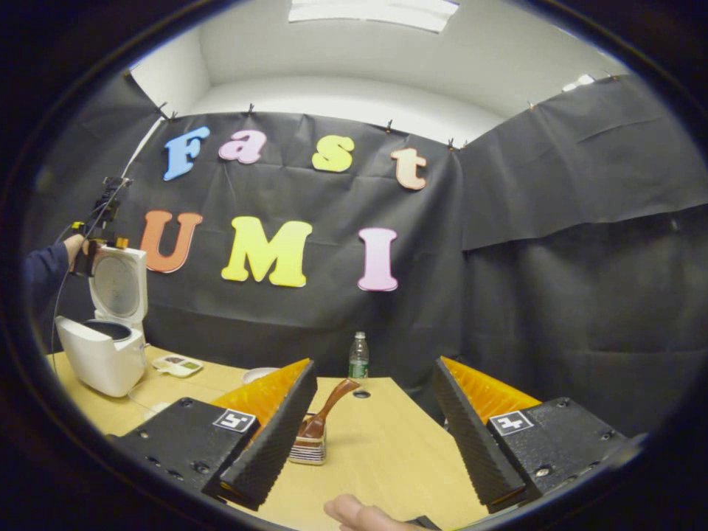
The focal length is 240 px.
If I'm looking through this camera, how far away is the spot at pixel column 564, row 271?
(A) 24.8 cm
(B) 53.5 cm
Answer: (B) 53.5 cm
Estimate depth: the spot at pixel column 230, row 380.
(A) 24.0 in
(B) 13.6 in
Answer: (A) 24.0 in
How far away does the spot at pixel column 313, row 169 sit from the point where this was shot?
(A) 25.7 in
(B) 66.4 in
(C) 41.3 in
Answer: (C) 41.3 in
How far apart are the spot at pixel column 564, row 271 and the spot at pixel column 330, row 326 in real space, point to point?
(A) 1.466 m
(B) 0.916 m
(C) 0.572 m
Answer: (B) 0.916 m
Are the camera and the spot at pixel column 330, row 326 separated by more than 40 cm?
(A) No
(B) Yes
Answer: (B) Yes
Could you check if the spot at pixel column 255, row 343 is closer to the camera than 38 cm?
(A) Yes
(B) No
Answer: (B) No
